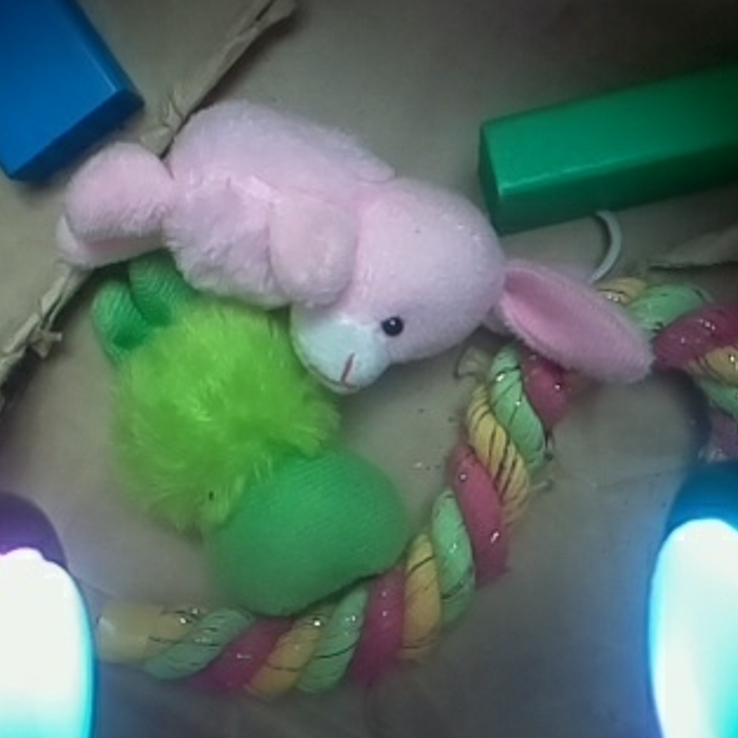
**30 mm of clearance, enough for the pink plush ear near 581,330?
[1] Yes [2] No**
1

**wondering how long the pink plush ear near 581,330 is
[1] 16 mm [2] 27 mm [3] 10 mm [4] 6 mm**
2

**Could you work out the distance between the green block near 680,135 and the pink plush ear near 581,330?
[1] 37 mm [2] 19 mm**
1

